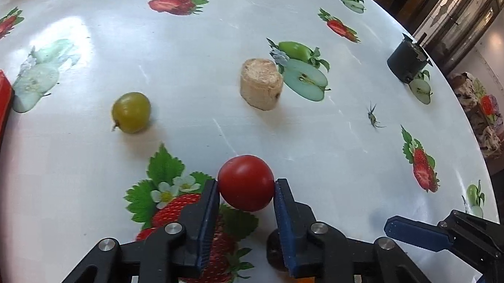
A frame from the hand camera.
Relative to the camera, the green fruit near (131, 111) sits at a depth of 0.127 metres.
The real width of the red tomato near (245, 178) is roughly 0.030 metres.
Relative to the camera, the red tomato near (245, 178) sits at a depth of 0.113 metres.
